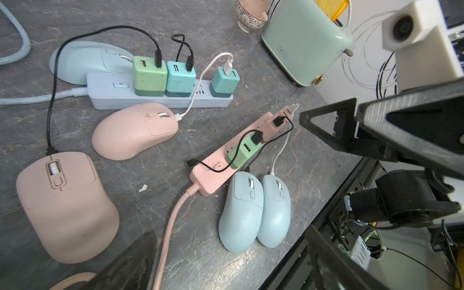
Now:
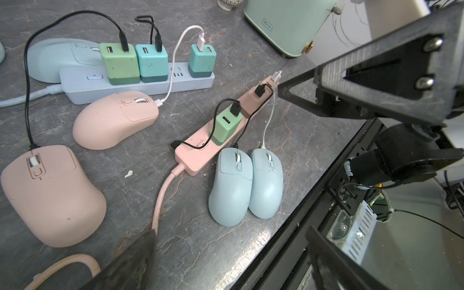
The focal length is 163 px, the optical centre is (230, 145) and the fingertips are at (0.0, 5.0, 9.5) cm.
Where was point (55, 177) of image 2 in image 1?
[75, 189]
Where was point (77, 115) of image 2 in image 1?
[99, 122]
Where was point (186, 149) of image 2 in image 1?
[203, 170]
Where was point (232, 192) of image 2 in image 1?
[244, 219]
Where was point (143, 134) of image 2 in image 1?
[160, 147]
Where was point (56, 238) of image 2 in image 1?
[65, 252]
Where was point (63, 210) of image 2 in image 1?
[78, 225]
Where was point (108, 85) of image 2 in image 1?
[133, 95]
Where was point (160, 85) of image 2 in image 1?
[181, 101]
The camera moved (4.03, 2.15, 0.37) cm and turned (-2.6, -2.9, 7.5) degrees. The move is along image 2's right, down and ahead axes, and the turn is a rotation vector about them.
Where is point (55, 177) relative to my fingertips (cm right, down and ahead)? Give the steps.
Match in image 1: (75, 189)
Lens distortion: small
With the camera's turn undone = (75, 189) rotated by (2.6, 2.9, -7.5) degrees = (98, 198)
Shift in x = 98 − 55 = 43 px
Pixels from centre = 98 − 230 = -132 px
Depth = (focal length × move right − pixels from centre × move ahead) ÷ shift = (163 × 4.03 − (-132) × 0.37) ÷ 43 = (656.89 − (-48.84)) ÷ 43 = 705.73 ÷ 43 = 16.4 cm
Right of the camera ≈ -17.6 cm
Down from the camera ≈ 3.0 cm
Offset = (right, down, depth) − fingertips = (-17.6, 3.0, 16.4) − (0.0, 5.0, 9.5) = (-17.6, -2.0, 6.9) cm
Would the fingertips close on that exact spot? no
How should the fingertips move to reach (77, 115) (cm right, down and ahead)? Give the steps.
Match in image 1: (99, 122)
Lens distortion: small
With the camera's turn undone = (99, 122) rotated by (2.6, 2.9, -7.5) degrees = (109, 132)
Shift in x = 109 − 77 = 32 px
Pixels from centre = 109 − 230 = -121 px
Depth = (focal length × move right − pixels from centre × move ahead) ÷ shift = (163 × 4.03 − (-121) × 0.37) ÷ 32 = (656.89 − (-44.77)) ÷ 32 = 701.66 ÷ 32 = 21.9 cm
Right of the camera ≈ -20.5 cm
Down from the camera ≈ -3.8 cm
Offset = (right, down, depth) − fingertips = (-20.5, -3.8, 21.9) − (0.0, 5.0, 9.5) = (-20.5, -8.8, 12.4) cm
Would the fingertips close on that exact spot? no
